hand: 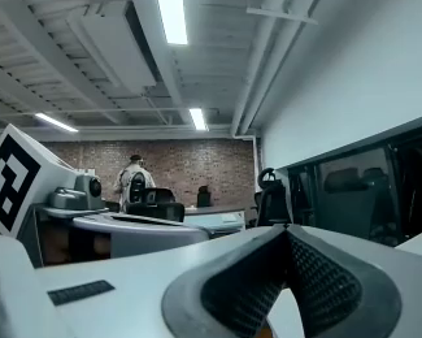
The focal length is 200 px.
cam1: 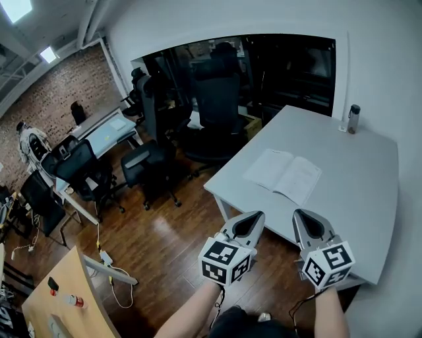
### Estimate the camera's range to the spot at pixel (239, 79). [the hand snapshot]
10 ft from the camera.

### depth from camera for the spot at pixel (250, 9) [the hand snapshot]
The spot at pixel (250, 9) sits about 4 ft away.

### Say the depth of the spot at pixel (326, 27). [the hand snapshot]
Somewhere near 5 ft.

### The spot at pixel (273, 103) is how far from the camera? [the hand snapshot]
11 ft.

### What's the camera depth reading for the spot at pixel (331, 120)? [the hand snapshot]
Maybe 5 ft.

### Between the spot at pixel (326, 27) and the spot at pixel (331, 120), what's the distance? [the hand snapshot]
Somewhere around 3 ft.

